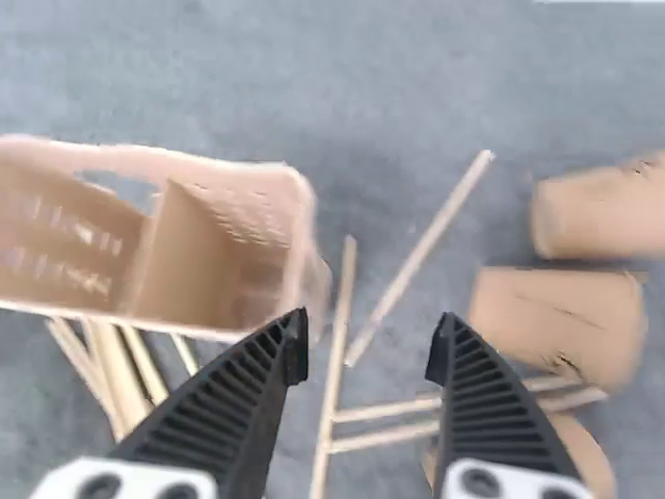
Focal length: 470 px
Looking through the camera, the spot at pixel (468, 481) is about 2.9 in away.
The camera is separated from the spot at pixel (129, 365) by 13.2 in.
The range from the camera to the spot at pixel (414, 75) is 15.2 in.
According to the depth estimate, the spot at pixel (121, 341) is 13.4 in from the camera.
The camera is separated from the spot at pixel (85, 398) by 13.0 in.
